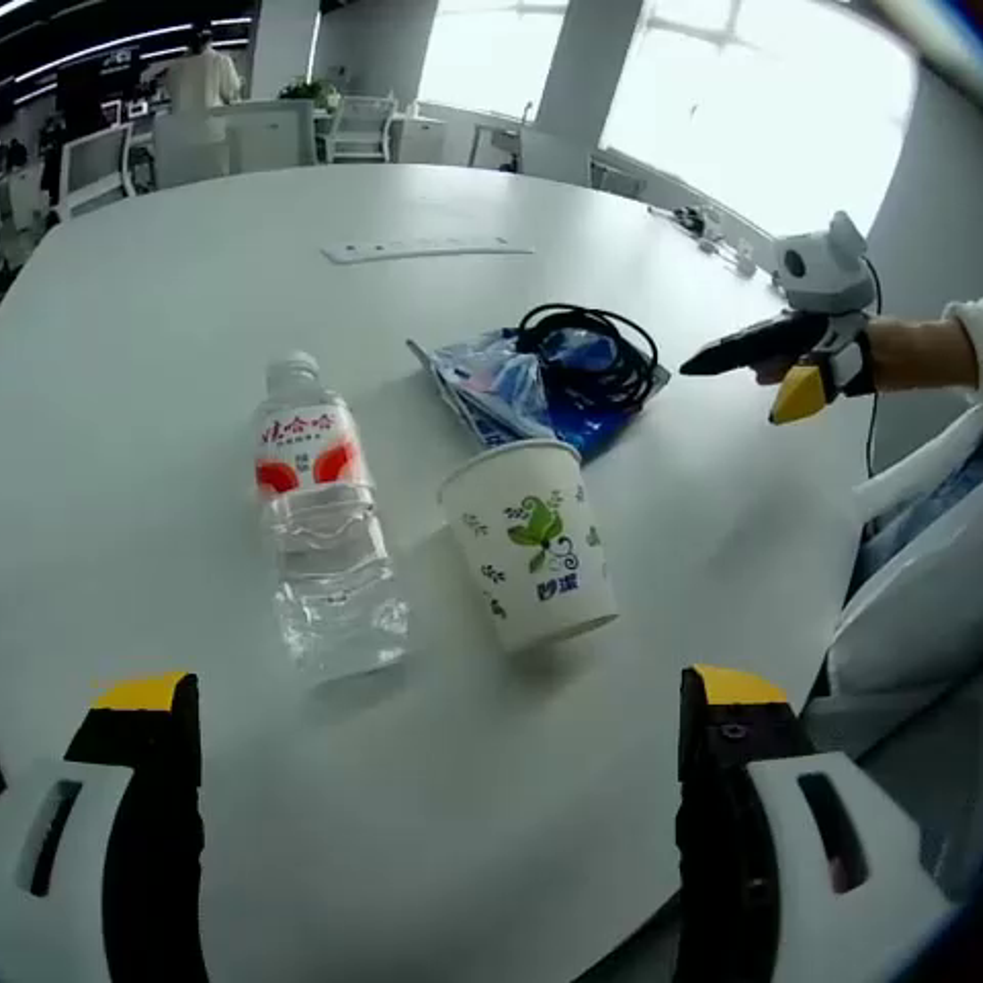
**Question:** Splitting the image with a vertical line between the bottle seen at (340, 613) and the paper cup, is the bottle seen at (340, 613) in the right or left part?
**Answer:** left

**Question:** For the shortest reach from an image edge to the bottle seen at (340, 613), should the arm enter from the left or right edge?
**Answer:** left

